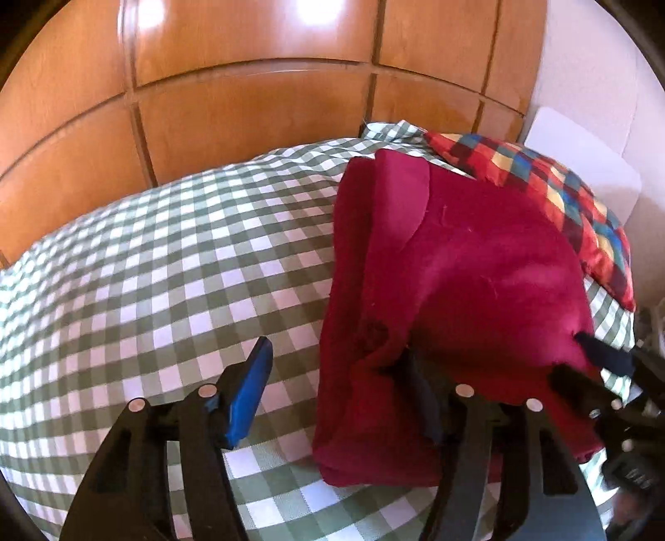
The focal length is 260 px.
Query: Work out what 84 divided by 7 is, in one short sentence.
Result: 84 divided by 7 is 12.
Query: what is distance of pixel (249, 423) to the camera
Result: 0.077 m.
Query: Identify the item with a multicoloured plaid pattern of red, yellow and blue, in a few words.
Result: A piece of plaid cloth
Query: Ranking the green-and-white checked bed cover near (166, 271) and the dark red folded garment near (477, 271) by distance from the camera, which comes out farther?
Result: The green-and-white checked bed cover.
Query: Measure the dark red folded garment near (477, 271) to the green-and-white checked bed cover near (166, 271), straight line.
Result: 0.212 m.
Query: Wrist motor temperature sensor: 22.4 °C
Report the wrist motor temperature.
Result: The wrist motor temperature is 22.4 °C.
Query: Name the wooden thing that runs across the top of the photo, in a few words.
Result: A paneled wooden headboard
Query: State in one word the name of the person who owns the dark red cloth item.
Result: Unknown; the photo can't tell
